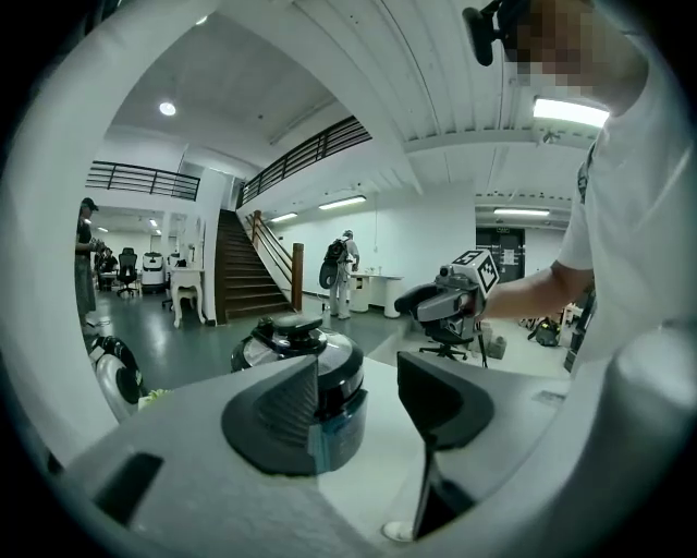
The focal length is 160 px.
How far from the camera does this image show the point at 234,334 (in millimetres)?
1750

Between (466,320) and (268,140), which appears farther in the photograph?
(268,140)

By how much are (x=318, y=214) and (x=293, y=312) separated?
2839mm

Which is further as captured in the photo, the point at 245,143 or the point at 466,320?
the point at 245,143

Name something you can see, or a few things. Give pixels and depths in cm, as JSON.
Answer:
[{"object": "cooker", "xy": [332, 376], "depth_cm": 21.5}]

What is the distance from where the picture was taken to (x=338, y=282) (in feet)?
9.073

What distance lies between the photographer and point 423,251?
2970 millimetres

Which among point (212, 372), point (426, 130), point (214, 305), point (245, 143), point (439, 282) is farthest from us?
point (245, 143)

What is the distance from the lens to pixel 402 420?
1.175 ft

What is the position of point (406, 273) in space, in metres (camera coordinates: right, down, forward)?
(1.050, -0.072, 3.148)

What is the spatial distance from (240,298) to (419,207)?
370.0 centimetres

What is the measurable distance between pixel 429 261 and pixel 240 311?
3366mm

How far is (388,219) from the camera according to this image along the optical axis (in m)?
3.338

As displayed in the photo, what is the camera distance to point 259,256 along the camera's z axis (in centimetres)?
390.0

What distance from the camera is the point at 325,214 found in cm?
428.6

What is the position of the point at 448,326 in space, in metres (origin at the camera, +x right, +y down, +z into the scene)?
(0.190, 0.100, 0.296)

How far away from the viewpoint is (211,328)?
1756 mm

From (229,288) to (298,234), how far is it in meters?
2.838
